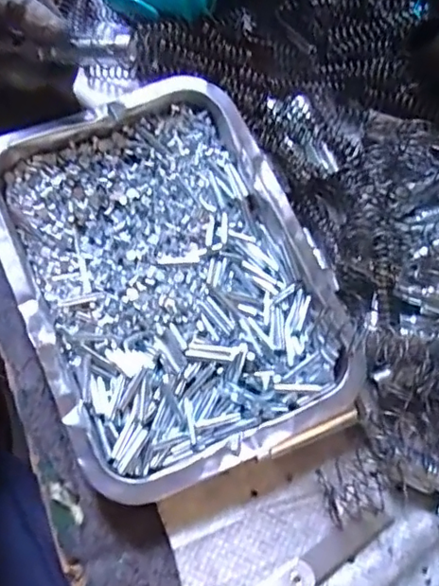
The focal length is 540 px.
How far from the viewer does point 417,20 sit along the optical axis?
40.3 centimetres

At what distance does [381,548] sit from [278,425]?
101mm

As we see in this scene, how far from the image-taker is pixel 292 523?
0.326 m

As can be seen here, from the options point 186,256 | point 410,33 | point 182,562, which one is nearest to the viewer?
point 182,562

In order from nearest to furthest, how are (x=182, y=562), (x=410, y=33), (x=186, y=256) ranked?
(x=182, y=562)
(x=186, y=256)
(x=410, y=33)

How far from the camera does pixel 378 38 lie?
41.3cm

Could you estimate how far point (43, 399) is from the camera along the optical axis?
33.1cm

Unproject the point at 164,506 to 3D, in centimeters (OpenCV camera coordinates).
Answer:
(-3.3, 12.8, 31.8)

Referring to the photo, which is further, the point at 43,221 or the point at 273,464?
the point at 43,221

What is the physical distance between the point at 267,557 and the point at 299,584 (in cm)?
2.4

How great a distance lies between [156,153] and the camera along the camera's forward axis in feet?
1.301

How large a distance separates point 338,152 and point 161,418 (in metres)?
0.226

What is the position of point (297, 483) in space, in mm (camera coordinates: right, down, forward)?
(49, 119, 333)

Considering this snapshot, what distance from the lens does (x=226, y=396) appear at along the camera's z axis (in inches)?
12.92

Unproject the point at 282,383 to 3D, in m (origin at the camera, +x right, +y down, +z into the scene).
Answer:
(0.039, 0.056, 0.332)

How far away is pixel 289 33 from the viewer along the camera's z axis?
0.451 m

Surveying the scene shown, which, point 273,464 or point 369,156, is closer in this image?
point 273,464

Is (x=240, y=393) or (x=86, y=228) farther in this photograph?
(x=86, y=228)

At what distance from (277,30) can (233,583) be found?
1.359 ft

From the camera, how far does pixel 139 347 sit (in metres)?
0.340

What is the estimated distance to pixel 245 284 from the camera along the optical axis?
364 mm

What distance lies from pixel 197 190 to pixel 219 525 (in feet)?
0.724

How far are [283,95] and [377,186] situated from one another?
0.105 metres
